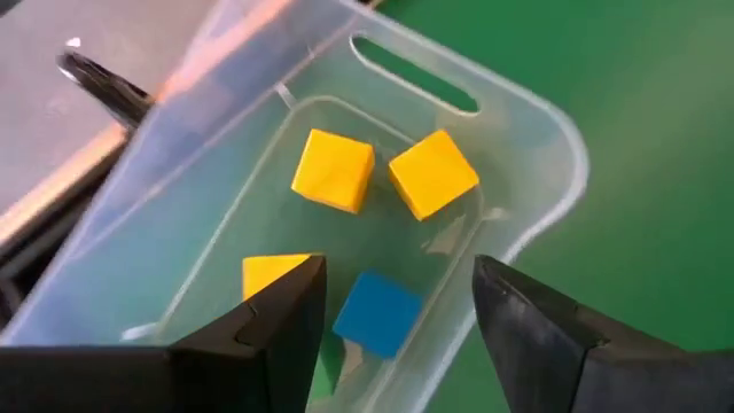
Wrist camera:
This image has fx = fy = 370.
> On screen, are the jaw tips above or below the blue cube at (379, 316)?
above
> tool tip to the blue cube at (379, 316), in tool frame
6 millimeters left, 35 millimeters down and 29 millimeters forward
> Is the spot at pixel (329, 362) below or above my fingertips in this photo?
below
